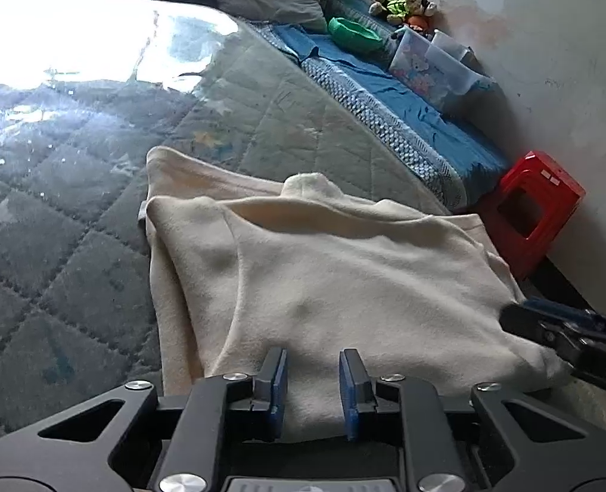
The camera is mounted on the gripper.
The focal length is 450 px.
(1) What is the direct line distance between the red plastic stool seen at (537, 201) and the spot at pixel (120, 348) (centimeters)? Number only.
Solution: 174.6
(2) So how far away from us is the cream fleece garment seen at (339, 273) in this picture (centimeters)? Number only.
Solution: 23.1
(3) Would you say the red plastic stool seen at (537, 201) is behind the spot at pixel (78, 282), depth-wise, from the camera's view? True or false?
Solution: true
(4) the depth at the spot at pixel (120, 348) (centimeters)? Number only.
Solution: 17.1
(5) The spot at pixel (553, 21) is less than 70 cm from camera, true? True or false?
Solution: false
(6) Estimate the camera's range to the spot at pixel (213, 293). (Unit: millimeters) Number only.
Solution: 180
